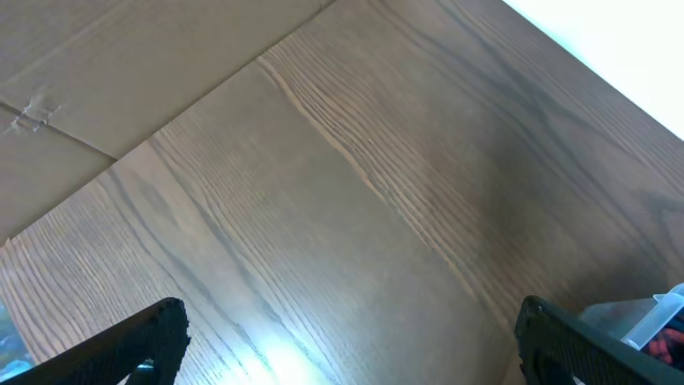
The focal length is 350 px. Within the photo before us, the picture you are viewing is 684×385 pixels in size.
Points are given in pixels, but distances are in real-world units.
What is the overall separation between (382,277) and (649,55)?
16.93 inches

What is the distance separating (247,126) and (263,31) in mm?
146

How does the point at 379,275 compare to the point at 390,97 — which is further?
the point at 390,97

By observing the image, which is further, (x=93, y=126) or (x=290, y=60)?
(x=290, y=60)

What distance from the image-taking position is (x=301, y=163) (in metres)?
0.467

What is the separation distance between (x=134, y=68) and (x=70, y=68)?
0.065 metres

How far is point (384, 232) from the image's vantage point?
1.435ft

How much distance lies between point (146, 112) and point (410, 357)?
0.464 m

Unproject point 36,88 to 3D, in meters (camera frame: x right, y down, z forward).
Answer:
(-0.320, -0.110, 0.358)

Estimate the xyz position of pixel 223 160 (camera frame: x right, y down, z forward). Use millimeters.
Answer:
(-164, -44, 472)

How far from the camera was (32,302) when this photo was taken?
429 millimetres

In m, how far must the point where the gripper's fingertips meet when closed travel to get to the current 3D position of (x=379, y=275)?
0.338

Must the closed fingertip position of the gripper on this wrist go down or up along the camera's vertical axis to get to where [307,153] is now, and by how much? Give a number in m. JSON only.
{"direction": "up", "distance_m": 0.088}

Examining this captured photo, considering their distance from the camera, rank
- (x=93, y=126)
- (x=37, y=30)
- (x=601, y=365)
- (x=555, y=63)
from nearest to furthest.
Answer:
(x=601, y=365)
(x=37, y=30)
(x=93, y=126)
(x=555, y=63)

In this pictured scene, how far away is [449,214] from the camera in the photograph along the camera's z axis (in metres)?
0.441

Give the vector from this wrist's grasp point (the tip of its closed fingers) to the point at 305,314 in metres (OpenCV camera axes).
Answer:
(-0.045, 0.111, 0.318)

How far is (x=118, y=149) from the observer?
47.6cm

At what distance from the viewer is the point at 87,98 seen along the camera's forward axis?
401 millimetres

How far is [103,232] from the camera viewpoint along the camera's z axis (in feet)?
1.478

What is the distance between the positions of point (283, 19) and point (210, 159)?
0.237m

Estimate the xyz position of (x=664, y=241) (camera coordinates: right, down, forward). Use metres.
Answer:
(0.392, 0.058, 0.420)

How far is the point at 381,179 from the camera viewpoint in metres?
0.457

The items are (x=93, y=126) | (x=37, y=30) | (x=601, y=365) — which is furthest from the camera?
(x=93, y=126)

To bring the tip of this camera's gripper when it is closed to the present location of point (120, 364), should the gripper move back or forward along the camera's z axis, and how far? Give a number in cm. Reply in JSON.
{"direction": "back", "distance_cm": 2.8}

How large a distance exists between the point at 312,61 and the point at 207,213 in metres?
0.263

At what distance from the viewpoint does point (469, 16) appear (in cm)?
52.1

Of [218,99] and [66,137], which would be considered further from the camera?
[218,99]
